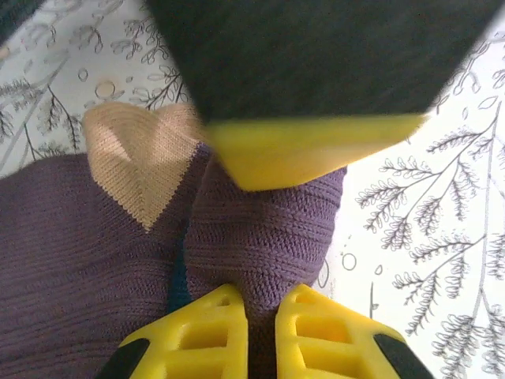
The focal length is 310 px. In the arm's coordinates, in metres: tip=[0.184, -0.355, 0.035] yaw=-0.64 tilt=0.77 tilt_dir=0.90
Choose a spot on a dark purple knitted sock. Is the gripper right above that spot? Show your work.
Dark purple knitted sock: pixel (262, 242)
Spot straight below the gripper: (259, 300)
Offset right in the picture ~ 0.000 m
Offset up in the picture ~ 0.016 m
Picture right, in the arm's axes = (cos(yaw), sin(yaw)) = (cos(-0.64), sin(-0.64)) = (0.802, -0.597)
Picture up, in the arm's axes = (-sin(yaw), cos(yaw)) = (0.597, 0.802)
Move = offset right * picture right + offset up * picture up = 0.000 * (0.802, -0.597) + 0.016 * (0.597, 0.802) = (0.010, 0.013) m
Goal = tip + move = (0.184, -0.355) + (0.010, 0.013) = (0.194, -0.342) m
Length of the move = sqrt(0.010**2 + 0.013**2) = 0.016 m
Lined up (within 0.02 m)? 0.016 < 0.02, so yes
